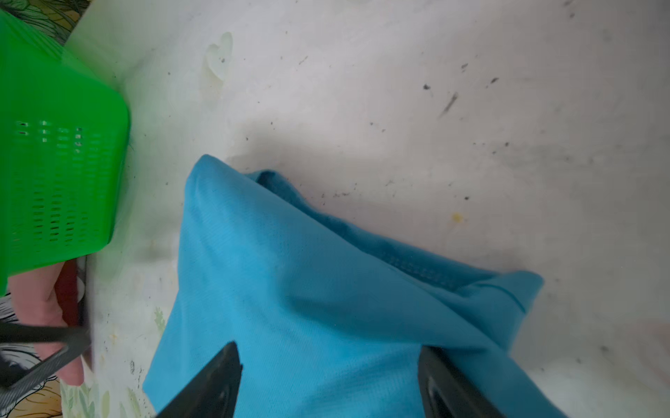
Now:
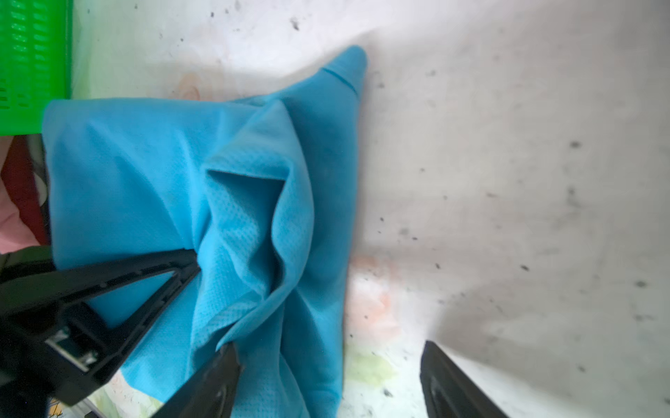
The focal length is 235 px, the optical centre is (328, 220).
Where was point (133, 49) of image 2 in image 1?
[163, 207]
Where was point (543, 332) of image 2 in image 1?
out of view
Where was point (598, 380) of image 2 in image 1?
out of view
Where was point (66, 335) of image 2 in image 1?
out of view
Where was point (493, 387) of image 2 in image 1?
out of view
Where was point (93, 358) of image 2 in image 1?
out of view
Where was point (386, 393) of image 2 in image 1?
out of view
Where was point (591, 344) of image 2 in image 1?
out of view
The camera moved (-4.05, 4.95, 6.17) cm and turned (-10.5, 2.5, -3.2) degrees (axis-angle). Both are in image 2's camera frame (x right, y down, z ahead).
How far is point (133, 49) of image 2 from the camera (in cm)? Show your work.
In image 1: (163, 207)
Lens distortion: small, but non-square pixels can throw off triangulation
Depth ≈ 16.9 cm
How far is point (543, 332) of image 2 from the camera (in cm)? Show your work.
In image 1: out of view, so can't triangulate
Depth ≈ 8.4 cm
